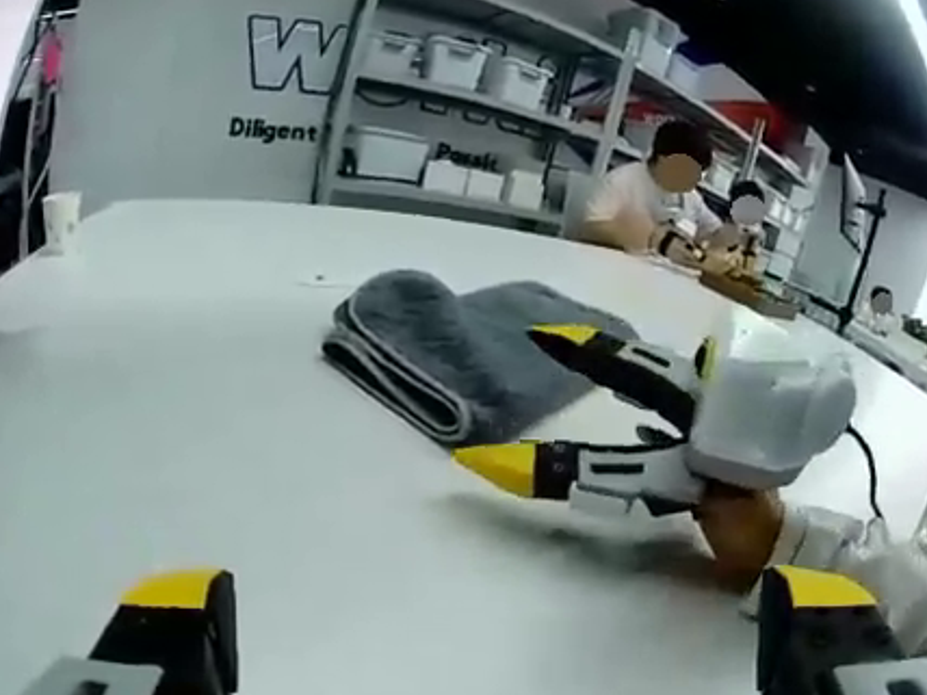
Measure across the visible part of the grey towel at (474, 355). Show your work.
Actual size ≈ 21.3 cm
Edges: (346, 298), (572, 399)
Size in pixels = √((572 - 346)² + (399 - 298)²) = 248 px
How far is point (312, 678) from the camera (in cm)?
14.2
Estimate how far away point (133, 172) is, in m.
1.78
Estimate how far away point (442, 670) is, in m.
0.16
